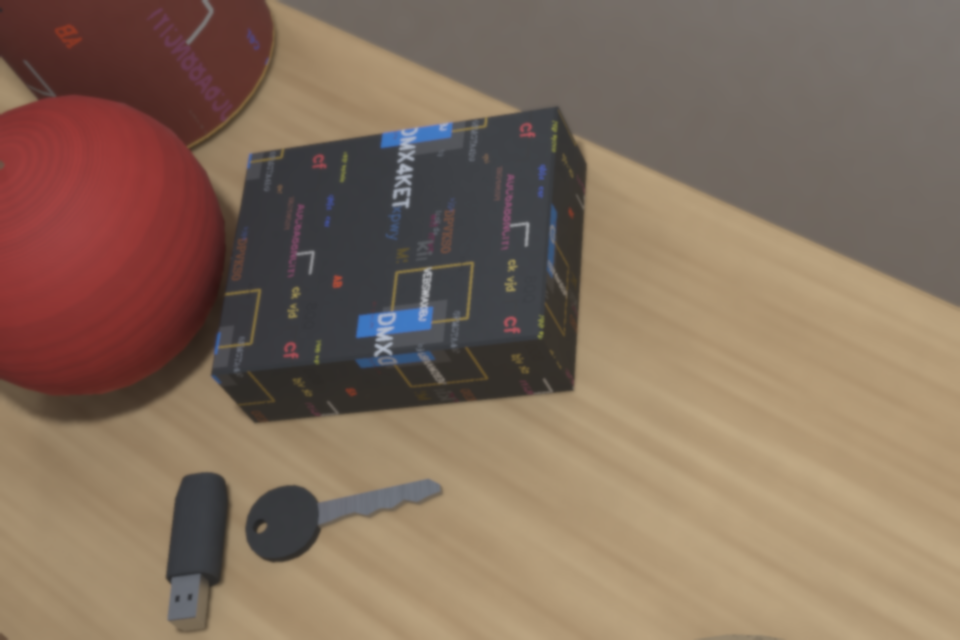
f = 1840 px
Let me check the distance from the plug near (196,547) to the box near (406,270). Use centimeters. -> Close to 8.8 cm.
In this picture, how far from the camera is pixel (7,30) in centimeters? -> About 50.8 cm from the camera.
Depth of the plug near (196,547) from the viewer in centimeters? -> About 46.7 cm.
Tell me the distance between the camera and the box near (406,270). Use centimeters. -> 46.8 cm.
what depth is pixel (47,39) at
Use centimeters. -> Roughly 50.8 cm from the viewpoint.
